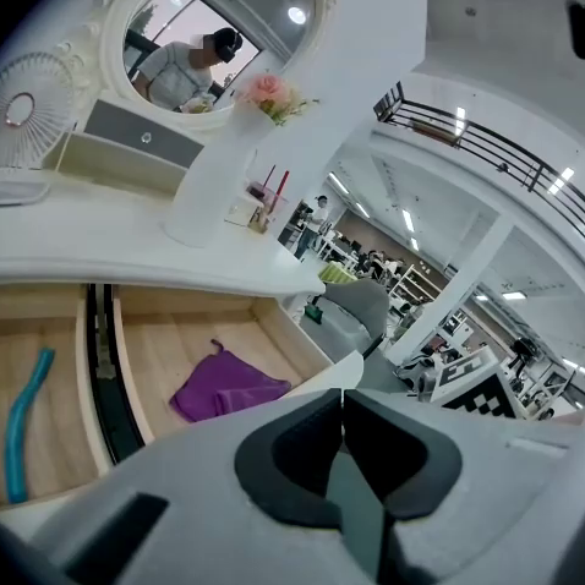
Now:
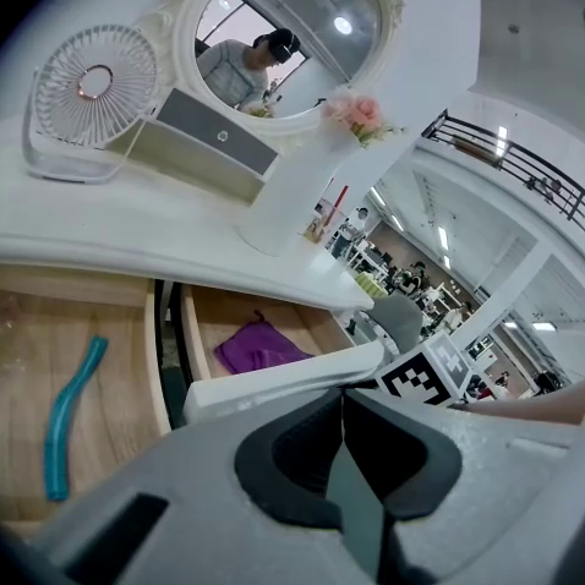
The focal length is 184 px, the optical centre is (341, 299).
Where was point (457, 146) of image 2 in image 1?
[414, 128]
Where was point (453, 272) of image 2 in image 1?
[421, 253]
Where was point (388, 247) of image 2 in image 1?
[356, 235]
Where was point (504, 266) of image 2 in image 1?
[470, 242]
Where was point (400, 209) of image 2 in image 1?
[364, 196]
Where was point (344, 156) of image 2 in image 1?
[259, 136]
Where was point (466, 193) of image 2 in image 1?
[426, 174]
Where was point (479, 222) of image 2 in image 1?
[441, 201]
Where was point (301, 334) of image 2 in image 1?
[249, 327]
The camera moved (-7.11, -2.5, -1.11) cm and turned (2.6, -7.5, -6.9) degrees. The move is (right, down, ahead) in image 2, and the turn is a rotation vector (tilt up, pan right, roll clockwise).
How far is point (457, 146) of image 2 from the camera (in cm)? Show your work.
Match in image 1: (414, 128)
Lens distortion: too large to triangulate
Estimated depth ≈ 232.5 cm
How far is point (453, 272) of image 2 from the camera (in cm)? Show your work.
Match in image 1: (421, 253)
Lens distortion: too large to triangulate
Estimated depth ≈ 427.2 cm
